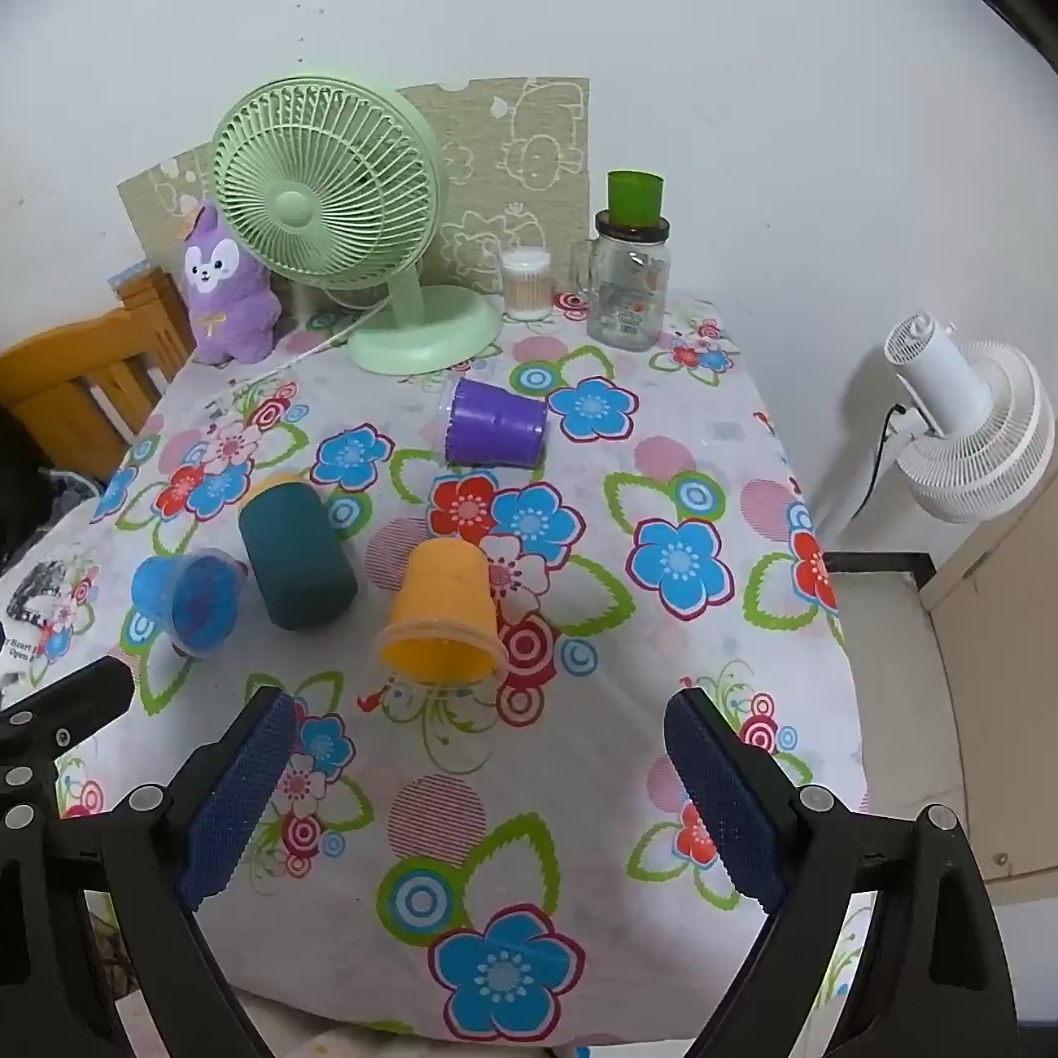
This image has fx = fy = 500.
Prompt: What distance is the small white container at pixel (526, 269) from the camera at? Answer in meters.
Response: about 0.476 meters

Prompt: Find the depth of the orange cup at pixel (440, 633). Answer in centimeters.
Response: about 25.3 centimeters

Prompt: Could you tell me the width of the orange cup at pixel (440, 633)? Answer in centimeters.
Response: about 6.1 centimeters

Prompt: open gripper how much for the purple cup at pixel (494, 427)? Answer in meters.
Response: about 0.074 meters

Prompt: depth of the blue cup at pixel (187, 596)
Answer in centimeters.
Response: about 31.4 centimeters

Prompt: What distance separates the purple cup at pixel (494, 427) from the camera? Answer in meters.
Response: about 0.363 meters

